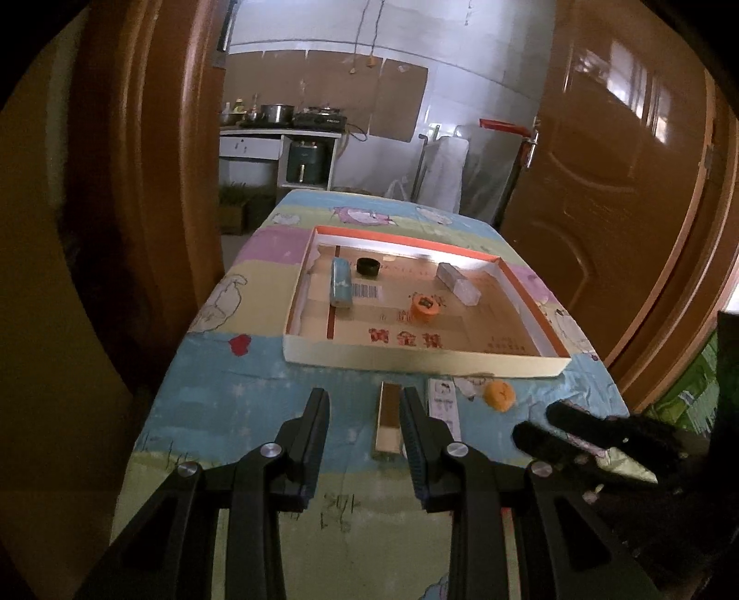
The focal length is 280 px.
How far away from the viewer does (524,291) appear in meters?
0.357

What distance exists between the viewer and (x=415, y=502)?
0.530ft

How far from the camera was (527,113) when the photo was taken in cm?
158.9

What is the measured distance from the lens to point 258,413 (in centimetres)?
19.1

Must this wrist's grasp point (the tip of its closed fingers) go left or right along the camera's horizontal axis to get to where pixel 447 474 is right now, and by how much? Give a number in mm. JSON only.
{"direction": "right", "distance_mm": 24}

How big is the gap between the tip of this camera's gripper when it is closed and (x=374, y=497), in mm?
86

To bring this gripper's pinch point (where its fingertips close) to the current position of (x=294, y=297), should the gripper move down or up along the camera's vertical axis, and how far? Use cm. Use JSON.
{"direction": "up", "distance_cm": 5.7}

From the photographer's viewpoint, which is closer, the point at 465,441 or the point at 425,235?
the point at 465,441

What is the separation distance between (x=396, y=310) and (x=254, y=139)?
1.631m

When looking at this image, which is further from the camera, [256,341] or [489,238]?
[489,238]

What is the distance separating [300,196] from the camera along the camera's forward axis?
59.9 centimetres

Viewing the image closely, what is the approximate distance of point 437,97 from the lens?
1584mm

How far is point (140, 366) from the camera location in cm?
18.0

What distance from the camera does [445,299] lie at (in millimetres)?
344

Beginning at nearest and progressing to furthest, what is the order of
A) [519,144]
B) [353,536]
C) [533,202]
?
[353,536] → [533,202] → [519,144]

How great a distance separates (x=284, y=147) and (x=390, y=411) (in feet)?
5.695

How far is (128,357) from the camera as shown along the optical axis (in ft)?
0.538

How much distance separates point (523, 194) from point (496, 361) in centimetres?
107.6

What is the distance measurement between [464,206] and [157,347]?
1.824 m

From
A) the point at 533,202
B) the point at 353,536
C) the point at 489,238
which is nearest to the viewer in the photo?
the point at 353,536

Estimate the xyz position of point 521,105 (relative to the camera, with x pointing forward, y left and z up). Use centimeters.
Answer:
(154.4, -127.1, 178.6)

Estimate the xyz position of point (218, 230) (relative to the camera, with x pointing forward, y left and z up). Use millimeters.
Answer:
(290, 174, 109)

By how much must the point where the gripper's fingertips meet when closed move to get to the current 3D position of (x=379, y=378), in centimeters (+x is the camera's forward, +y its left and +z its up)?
(10.8, -1.1, -1.3)

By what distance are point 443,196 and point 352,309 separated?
1378 mm

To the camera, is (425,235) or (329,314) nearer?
(329,314)

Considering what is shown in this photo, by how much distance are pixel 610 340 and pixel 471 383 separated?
575mm

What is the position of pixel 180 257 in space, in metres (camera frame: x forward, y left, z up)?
(0.222, 0.175, 0.061)
